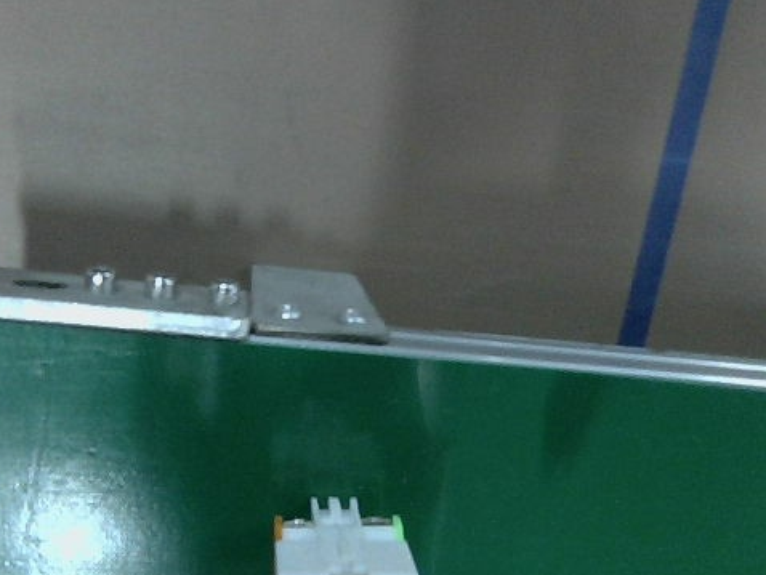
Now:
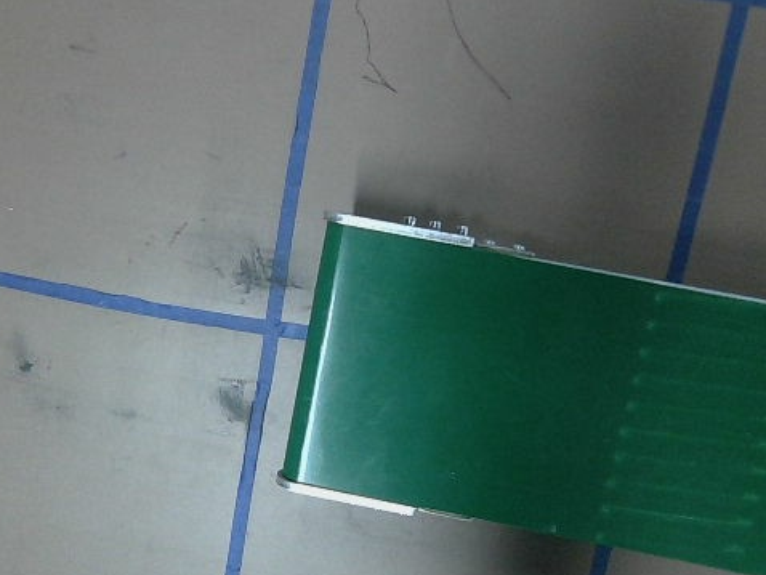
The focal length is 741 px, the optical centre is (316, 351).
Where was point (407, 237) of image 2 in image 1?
[89, 328]
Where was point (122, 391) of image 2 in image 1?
out of view
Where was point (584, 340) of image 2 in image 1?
[505, 504]
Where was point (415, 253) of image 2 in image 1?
[115, 363]
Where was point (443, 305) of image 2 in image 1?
[197, 466]
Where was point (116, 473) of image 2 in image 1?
out of view
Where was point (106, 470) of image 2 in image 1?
out of view
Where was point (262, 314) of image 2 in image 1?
out of view
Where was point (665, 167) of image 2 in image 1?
[627, 97]
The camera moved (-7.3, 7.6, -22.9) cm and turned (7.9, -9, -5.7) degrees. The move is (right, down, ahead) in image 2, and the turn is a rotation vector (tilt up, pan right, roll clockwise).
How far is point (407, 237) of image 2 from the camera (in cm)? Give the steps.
Match in image 1: (89, 328)
Lens distortion: small
Corrected for the turn = (89, 328) rotated by (-7.9, 9, 5.7) degrees = (209, 413)
Parallax in x = 209 − 407 = -198 px
Pixels from centre = 209 − 316 = -107 px
Depth = (focal length × move right − pixels from centre × move ahead) / parallax = (741 × (-7.3) − (-107) × (-22.9)) / (-198) = (-5409.3 − 2450.3) / (-198) = -7859.6 / (-198) = 39.7 cm
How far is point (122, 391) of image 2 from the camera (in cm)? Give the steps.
Match in image 1: out of view, so can't triangulate
Depth ≈ 50.5 cm
